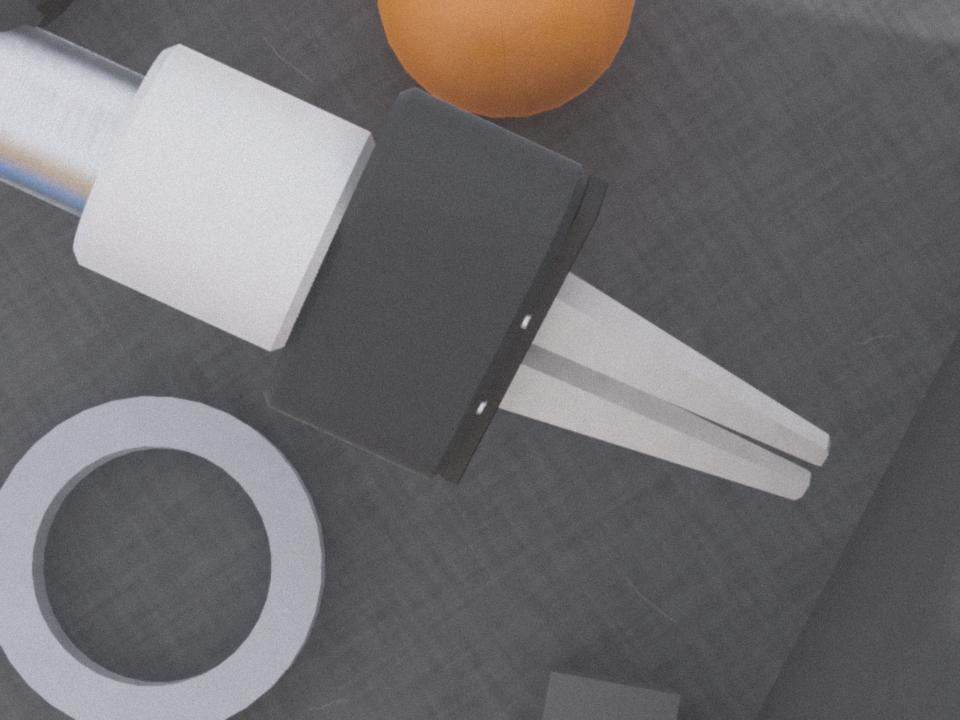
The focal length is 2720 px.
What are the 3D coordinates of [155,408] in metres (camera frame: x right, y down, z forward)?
(-0.103, 0.015, 0.864)

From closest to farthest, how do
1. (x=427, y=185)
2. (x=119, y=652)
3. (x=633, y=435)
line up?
(x=427, y=185)
(x=633, y=435)
(x=119, y=652)

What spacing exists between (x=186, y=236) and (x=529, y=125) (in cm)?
17.5

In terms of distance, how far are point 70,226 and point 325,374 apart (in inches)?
5.73

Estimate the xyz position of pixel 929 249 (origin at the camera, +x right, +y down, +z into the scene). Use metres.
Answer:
(0.148, -0.036, 0.893)

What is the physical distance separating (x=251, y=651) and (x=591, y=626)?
0.366 ft

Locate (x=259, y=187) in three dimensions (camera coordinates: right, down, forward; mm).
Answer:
(-61, -48, 755)

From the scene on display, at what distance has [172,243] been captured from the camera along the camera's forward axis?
0.76 metres

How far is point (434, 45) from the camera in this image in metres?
0.83

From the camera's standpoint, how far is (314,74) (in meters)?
0.90

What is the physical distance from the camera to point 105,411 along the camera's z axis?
2.835ft

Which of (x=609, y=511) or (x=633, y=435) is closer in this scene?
(x=633, y=435)

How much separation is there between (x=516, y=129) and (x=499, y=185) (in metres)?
0.15

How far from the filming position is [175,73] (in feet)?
2.51

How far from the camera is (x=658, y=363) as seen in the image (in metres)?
0.78

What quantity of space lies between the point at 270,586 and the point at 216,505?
0.04m

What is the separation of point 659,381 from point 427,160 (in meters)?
0.10

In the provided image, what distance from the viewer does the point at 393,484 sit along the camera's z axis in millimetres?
887

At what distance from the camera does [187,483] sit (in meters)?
0.89

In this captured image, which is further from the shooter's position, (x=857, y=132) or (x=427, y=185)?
(x=857, y=132)

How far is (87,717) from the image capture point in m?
0.86

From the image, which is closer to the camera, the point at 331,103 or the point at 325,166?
the point at 325,166

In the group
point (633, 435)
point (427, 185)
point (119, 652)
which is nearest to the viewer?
point (427, 185)
